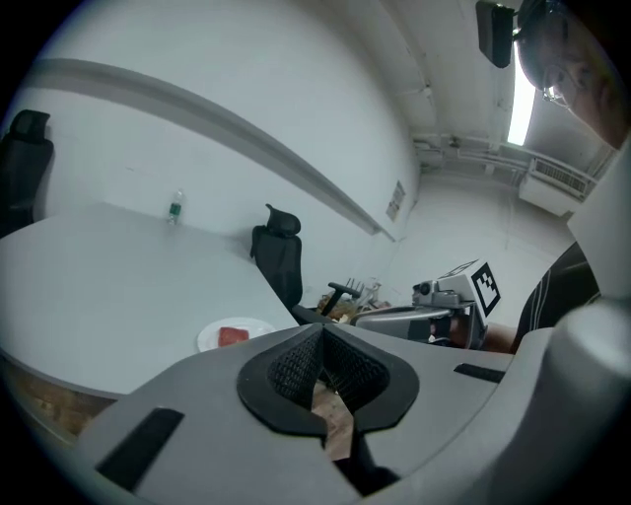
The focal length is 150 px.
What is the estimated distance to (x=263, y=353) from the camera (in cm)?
6.5

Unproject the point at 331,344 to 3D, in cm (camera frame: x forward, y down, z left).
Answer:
(9.5, 6.6, -0.9)

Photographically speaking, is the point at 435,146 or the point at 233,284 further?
the point at 435,146

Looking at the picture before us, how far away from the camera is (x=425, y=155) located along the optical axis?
2021mm

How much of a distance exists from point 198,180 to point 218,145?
0.829 ft

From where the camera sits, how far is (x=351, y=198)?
4.703 ft

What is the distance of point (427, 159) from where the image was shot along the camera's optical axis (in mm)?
2092

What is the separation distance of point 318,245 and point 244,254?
35.95 inches

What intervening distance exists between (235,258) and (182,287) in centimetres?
36.4

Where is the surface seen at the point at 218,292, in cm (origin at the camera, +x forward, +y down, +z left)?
(38.7, 12.2, 30.0)

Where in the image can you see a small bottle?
(175,207)

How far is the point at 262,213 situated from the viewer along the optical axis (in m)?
1.09

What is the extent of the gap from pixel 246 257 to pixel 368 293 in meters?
1.86

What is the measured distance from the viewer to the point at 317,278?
5.888ft

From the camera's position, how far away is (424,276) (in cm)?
212.9

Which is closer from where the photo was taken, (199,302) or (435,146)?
(199,302)

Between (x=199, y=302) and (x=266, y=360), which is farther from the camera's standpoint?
(x=199, y=302)

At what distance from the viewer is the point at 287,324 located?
397 millimetres
